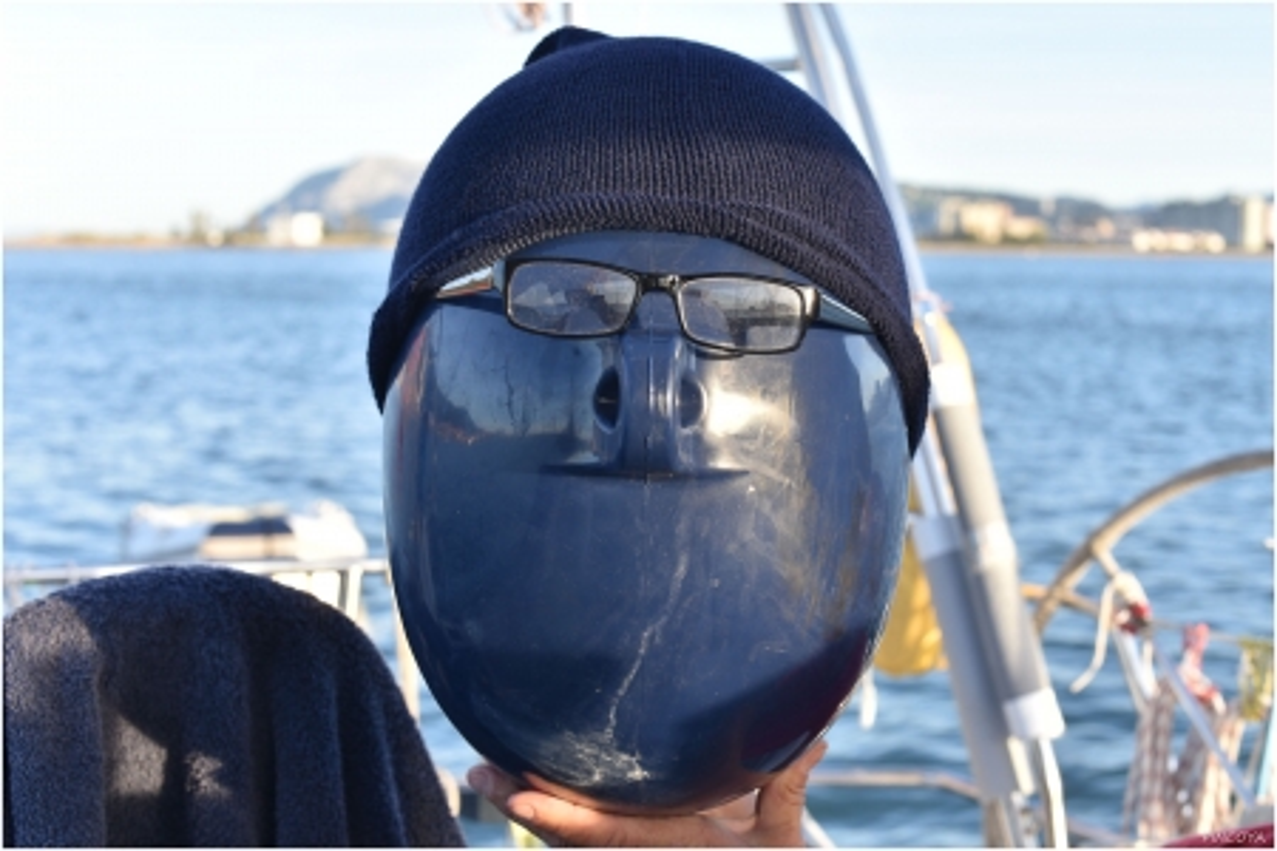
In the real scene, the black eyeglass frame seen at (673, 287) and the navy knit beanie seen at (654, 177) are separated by 2.1 in, point to point.
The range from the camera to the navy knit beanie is 47.1 in.
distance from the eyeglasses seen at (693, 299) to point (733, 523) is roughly 3.9 in
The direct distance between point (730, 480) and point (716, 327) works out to 2.6 in.
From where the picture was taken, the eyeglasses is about 46.3 in away.
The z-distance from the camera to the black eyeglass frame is 46.3 in.
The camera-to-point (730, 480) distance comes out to 45.9 in.
